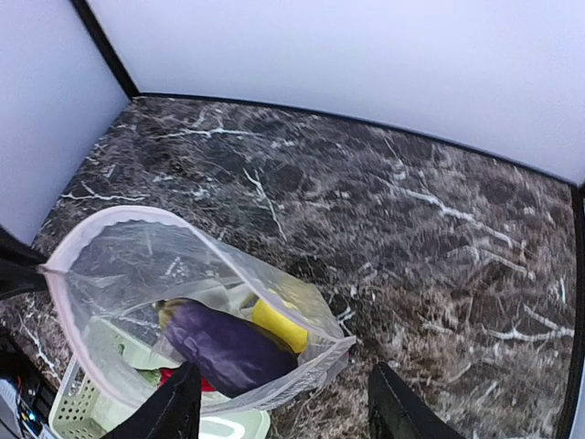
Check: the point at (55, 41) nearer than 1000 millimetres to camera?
Yes.
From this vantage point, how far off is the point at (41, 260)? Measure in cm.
About 17.5 centimetres from the camera.
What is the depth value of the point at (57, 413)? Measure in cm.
The point at (57, 413) sits about 31.6 centimetres away.
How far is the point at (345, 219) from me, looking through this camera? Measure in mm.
Somewhere near 494 millimetres.
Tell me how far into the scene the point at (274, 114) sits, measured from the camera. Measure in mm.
Somewhere near 638 millimetres.
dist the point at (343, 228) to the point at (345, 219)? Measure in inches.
Close to 0.7 inches.
